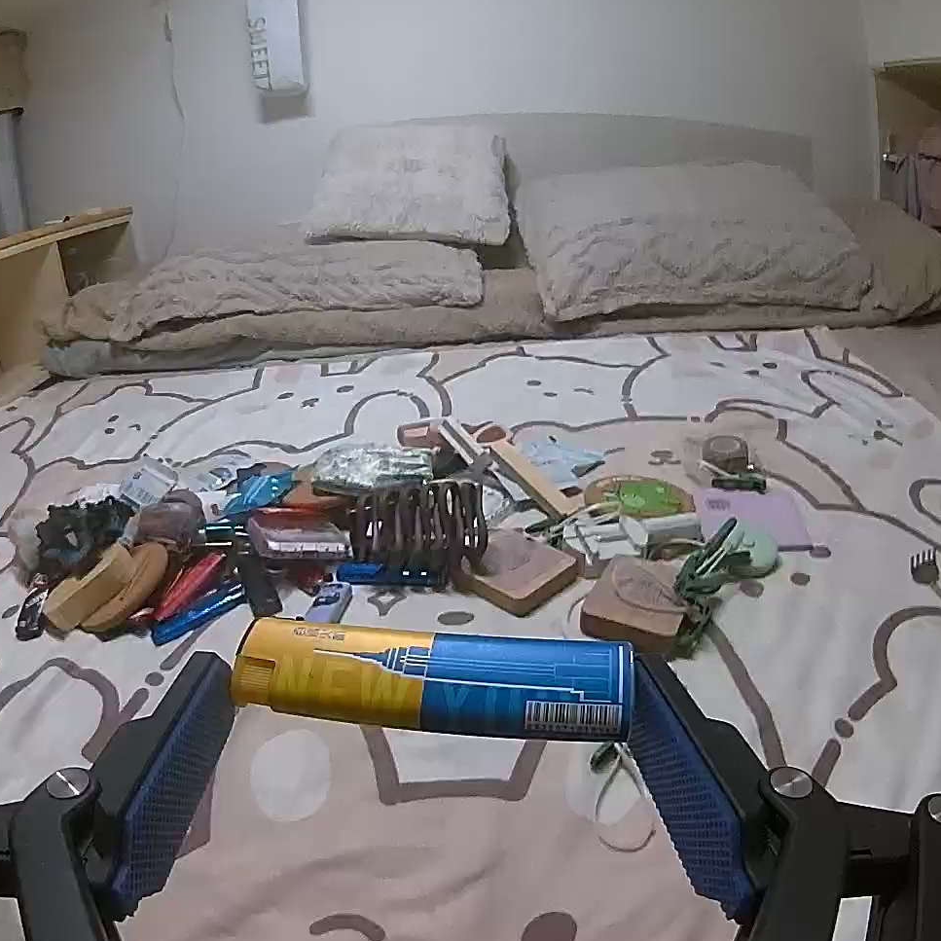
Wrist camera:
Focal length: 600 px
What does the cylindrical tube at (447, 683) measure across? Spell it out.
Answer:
eighteen millimetres
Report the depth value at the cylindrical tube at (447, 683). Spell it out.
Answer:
one hundred three millimetres
